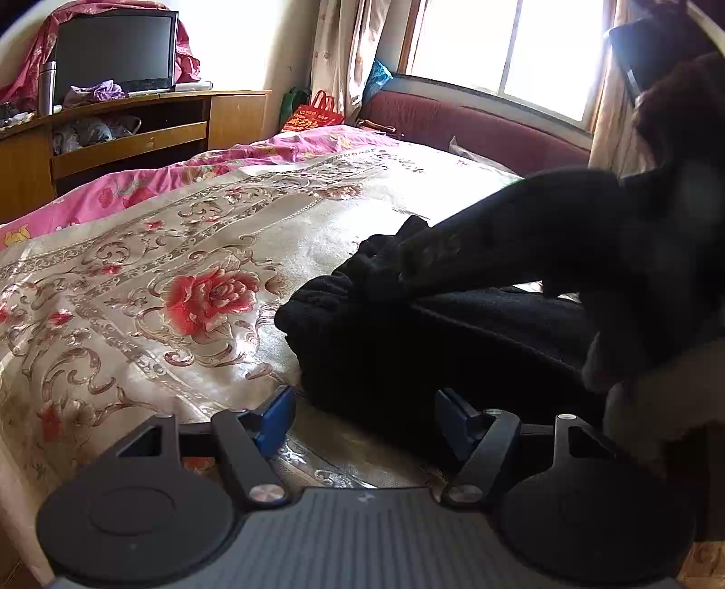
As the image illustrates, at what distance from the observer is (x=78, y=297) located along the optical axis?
0.721 feet

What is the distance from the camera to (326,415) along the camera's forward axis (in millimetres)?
172

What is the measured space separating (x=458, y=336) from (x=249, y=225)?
30.4cm

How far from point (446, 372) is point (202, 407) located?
5.01 inches

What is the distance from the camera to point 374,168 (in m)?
0.666

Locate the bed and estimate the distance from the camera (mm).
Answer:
(190, 254), 316 mm

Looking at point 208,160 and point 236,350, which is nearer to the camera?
point 236,350

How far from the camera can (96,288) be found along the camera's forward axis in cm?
23.9

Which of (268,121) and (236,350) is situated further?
(268,121)

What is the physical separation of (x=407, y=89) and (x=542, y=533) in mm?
2519

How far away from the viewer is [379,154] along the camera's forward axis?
0.857 metres

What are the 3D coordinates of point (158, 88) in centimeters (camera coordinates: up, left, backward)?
(96.8, 88.0, -98.9)

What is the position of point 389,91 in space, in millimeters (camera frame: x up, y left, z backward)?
(1538, -170, -1949)

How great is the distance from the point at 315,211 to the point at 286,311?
0.869 feet

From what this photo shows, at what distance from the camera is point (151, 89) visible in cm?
95.6

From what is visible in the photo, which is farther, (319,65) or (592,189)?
(319,65)

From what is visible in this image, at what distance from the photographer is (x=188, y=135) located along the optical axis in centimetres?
96.8

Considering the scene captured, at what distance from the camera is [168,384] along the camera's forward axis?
169mm
